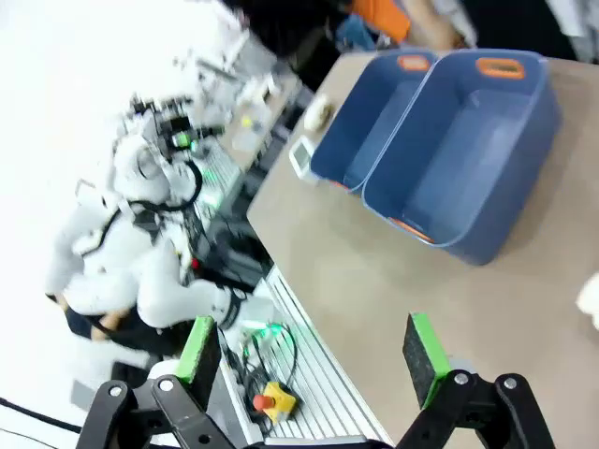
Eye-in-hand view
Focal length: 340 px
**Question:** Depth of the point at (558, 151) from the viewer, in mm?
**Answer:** 336 mm.

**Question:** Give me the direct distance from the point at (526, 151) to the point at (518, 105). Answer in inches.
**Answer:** 5.8 in.

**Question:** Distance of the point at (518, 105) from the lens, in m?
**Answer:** 0.401 m.

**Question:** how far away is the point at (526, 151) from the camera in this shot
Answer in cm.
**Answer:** 31.3 cm.

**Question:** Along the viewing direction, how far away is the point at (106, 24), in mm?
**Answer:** 2811 mm.

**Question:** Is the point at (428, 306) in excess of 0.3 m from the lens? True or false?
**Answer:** True.

